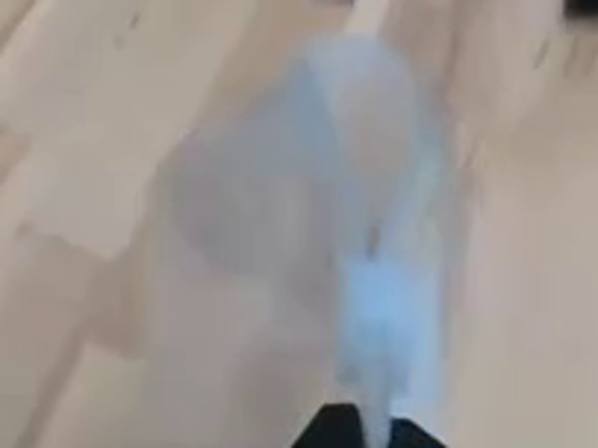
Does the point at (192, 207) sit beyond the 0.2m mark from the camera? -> yes
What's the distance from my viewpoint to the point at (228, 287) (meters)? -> about 0.376m
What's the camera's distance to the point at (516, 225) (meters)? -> about 0.430m
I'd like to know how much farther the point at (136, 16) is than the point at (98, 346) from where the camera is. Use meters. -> about 0.091m
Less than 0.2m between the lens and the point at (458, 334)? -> no
